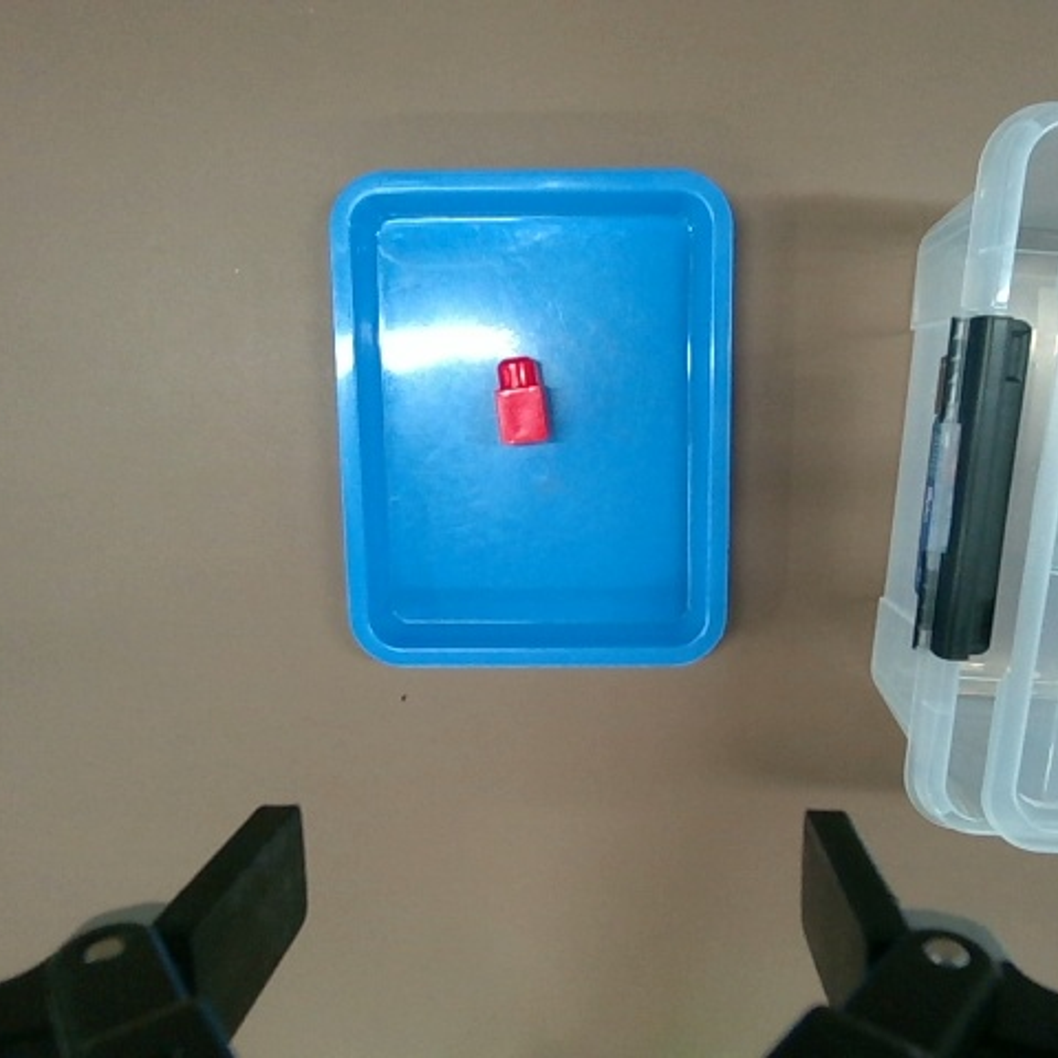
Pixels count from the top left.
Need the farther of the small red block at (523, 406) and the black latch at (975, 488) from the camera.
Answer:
the small red block
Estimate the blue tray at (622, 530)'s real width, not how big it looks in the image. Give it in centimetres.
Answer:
about 26.4 centimetres
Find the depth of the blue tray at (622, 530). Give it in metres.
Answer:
about 0.616 metres
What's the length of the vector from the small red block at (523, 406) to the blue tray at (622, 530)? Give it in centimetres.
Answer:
about 11.6 centimetres
